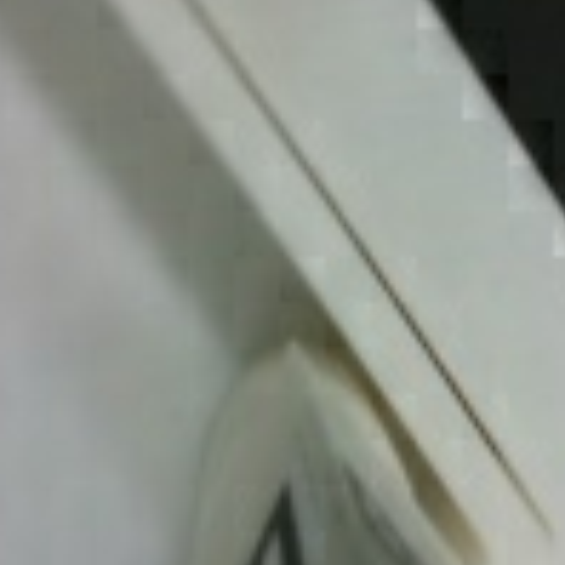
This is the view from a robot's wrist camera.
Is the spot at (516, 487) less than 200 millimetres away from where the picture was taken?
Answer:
Yes.
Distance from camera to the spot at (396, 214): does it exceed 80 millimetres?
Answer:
Yes.
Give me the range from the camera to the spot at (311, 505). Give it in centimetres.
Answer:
8.8 centimetres, roughly.
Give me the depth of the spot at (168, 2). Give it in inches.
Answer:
Approximately 4.7 inches.
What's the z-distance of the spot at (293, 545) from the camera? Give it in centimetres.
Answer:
Somewhere near 8.6 centimetres.
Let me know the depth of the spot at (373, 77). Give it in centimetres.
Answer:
Roughly 12.1 centimetres.
